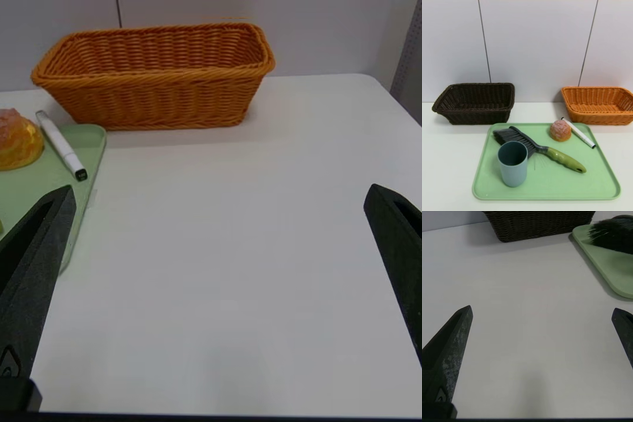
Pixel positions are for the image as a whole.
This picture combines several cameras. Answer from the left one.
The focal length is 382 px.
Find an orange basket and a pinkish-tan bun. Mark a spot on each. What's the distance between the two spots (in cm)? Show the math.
Orange basket: at (159, 73), depth ≈ 42.7 cm
Pinkish-tan bun: at (8, 139), depth ≈ 42.8 cm
Offset across the image ≈ 18.6 cm
Depth offset = 42.8 − 42.7 = 0.1 cm
Total distance = √(offset across the image² + depth offset²) = √(18.6² + 0.1²) = 18.6 cm
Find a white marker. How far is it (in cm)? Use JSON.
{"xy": [61, 145], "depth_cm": 44.7}
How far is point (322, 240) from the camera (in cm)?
34.0
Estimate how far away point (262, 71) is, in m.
0.422
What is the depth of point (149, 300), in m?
0.303
